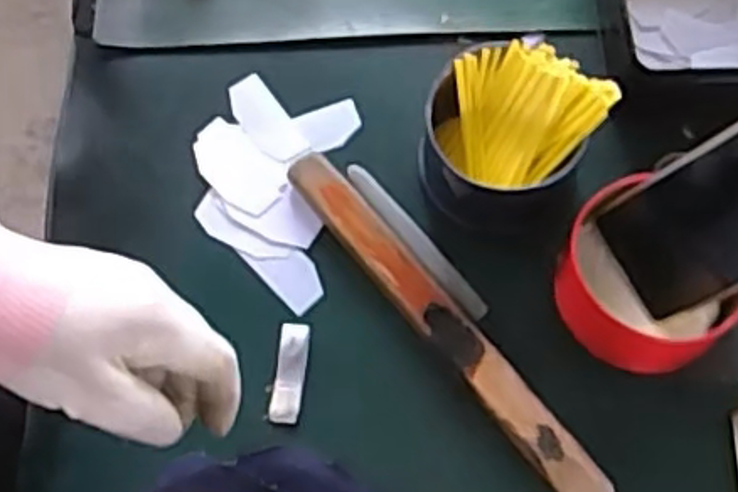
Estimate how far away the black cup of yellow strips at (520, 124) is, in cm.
59.3
